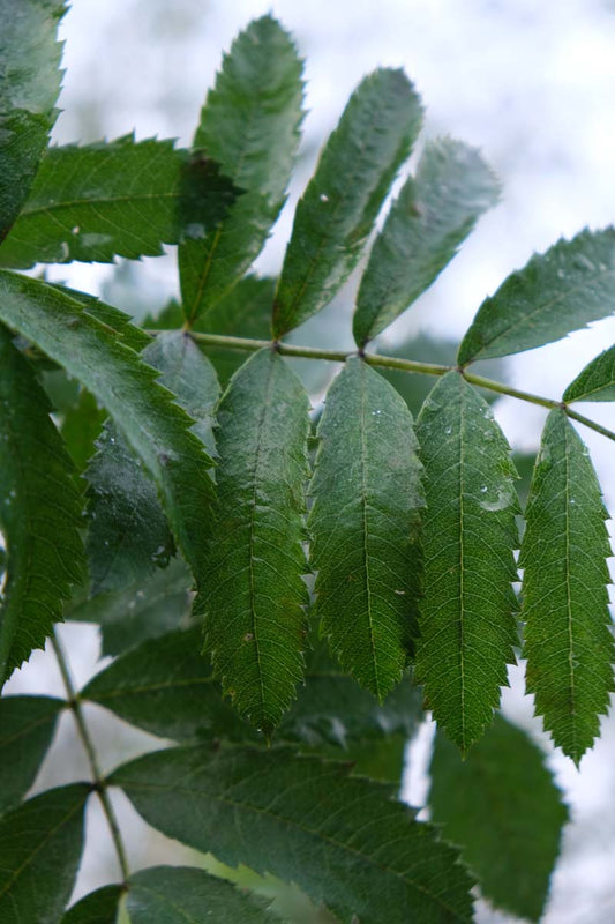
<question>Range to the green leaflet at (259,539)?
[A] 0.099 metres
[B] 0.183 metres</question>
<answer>[B] 0.183 metres</answer>
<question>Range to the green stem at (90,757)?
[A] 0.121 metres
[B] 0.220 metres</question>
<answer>[B] 0.220 metres</answer>
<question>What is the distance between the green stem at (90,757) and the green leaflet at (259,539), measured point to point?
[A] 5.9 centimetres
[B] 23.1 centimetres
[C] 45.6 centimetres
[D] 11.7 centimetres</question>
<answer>[A] 5.9 centimetres</answer>
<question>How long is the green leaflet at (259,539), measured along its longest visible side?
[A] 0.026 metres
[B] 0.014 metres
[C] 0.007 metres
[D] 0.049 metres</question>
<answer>[D] 0.049 metres</answer>
